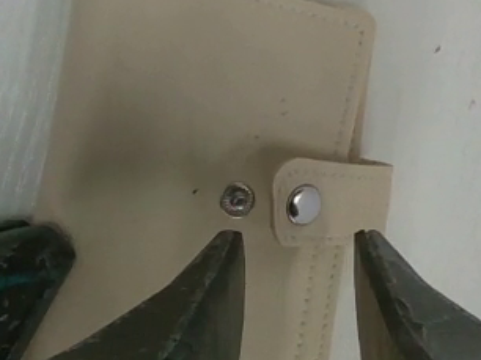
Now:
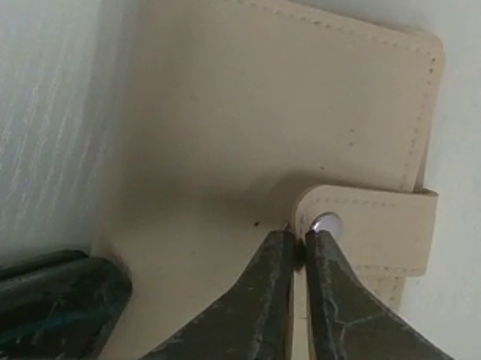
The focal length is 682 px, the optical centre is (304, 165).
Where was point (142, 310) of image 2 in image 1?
[85, 276]
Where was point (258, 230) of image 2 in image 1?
[196, 198]
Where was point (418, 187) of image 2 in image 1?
[355, 156]
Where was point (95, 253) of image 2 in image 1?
[36, 222]
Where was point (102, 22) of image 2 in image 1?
[35, 2]
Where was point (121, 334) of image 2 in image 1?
[64, 299]
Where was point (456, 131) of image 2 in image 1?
[390, 106]
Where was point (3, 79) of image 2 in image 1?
out of view
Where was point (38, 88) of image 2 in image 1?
out of view
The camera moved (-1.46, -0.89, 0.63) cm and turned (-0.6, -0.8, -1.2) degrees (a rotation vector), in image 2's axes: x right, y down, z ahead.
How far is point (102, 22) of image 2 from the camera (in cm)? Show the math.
Match in image 1: (35, 2)
Lens distortion: small
Without the rotation = (35, 2) rotated by (0.6, 0.8, 1.2) degrees = (49, -10)
Parallax in x = 49 − 102 = -53 px
Pixels from centre = 49 − 304 = -255 px
Depth = (focal length × move right − pixels from centre × move ahead) ÷ parallax = (682 × (-1.46) − (-255) × 0.63) ÷ (-53) = (-995.72 − (-160.65)) ÷ (-53) = -835.07 ÷ (-53) = 15.8 cm
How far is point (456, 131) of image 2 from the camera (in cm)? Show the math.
Match in image 1: (390, 106)
Lens distortion: small
Without the rotation = (390, 106) rotated by (0.6, 0.8, 1.2) degrees = (401, 101)
Parallax in x = 401 − 456 = -55 px
Pixels from centre = 401 − 304 = 97 px
Depth = (focal length × move right − pixels from centre × move ahead) ÷ parallax = (682 × (-1.46) − 97 × 0.63) ÷ (-55) = (-995.72 − 61.11) ÷ (-55) = -1056.83 ÷ (-55) = 19.2 cm
